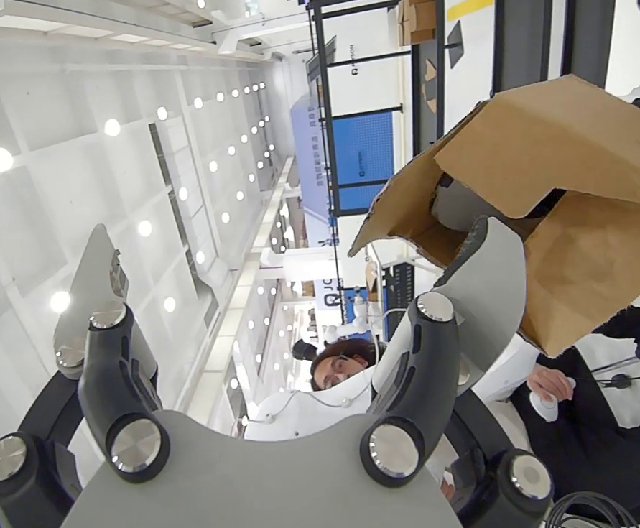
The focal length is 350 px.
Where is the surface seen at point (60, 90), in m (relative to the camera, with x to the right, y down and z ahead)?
(-2.486, -1.623, 2.795)

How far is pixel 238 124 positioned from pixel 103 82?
242.1 cm

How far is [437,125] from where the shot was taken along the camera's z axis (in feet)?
4.215

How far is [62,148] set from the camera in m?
2.821

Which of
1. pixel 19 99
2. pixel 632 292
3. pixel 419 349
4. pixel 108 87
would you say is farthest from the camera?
pixel 108 87

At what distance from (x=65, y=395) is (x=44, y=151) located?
3.668 m

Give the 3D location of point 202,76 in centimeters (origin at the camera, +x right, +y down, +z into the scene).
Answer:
(-181.9, -283.4, 471.8)

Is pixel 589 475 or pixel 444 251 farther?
pixel 589 475

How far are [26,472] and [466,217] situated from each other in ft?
0.570

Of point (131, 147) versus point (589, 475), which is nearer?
point (589, 475)

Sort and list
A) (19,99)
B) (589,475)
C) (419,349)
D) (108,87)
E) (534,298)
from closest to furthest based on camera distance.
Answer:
1. (419,349)
2. (534,298)
3. (589,475)
4. (19,99)
5. (108,87)

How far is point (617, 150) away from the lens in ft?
0.359

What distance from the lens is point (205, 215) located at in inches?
185.17

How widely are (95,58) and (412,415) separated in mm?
4432

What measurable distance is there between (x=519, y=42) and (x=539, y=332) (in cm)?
143.4

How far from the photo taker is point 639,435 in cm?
80.5

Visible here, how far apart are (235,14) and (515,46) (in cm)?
522.2

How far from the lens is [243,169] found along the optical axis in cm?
557.5

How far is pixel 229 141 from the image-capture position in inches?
205.70

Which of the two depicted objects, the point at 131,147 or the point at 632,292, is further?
the point at 131,147

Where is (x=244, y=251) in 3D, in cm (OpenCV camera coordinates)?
(-127.2, -19.6, 554.6)

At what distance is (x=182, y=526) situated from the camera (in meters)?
0.054

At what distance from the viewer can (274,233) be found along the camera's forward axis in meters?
5.950
